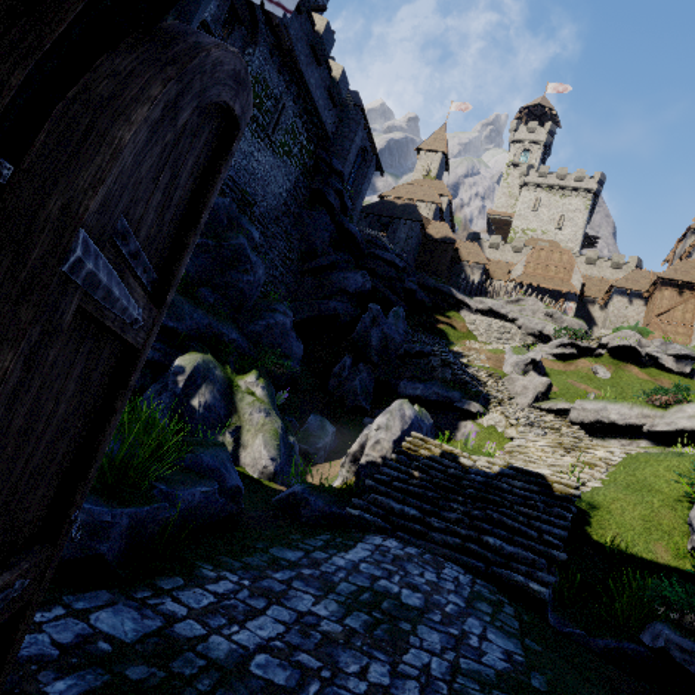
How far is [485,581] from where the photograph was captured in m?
7.01

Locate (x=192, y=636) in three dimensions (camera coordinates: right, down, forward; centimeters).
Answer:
(-117, 220, 357)

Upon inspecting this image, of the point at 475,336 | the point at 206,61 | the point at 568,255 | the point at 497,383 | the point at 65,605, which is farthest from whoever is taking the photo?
the point at 568,255

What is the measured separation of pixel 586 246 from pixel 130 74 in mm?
80345

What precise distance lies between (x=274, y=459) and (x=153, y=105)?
38.3 ft

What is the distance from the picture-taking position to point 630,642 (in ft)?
20.7

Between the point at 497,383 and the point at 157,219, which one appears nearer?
the point at 157,219

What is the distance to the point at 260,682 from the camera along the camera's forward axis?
3.30 metres

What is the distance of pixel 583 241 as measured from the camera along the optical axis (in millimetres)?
68962

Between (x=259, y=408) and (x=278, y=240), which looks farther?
(x=278, y=240)

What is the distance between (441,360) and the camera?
916 inches

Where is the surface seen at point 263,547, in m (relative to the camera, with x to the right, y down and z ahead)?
(-1.06, 2.57, 6.02)

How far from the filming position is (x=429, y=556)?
721cm

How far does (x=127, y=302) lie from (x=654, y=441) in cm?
2012

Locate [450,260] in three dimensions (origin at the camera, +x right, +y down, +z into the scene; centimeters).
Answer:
(1006, -836, 4600)

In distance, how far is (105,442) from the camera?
7.78ft

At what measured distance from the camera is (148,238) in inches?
84.9

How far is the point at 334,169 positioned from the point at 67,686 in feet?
102

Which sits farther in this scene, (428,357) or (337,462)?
(428,357)

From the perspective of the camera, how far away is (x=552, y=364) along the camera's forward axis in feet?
89.5

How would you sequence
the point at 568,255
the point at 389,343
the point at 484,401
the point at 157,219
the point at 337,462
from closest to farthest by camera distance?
the point at 157,219 → the point at 337,462 → the point at 484,401 → the point at 389,343 → the point at 568,255

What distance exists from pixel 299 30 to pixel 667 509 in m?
26.6

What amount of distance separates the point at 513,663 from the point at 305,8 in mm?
28558
